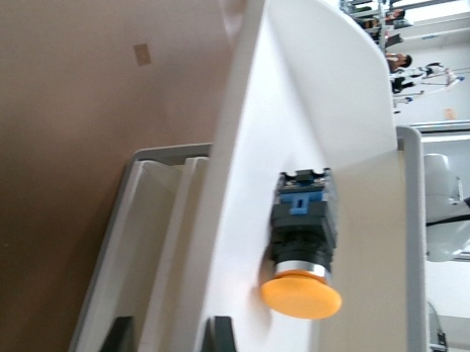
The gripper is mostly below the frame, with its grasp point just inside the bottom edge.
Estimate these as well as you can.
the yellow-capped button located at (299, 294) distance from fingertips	73 mm
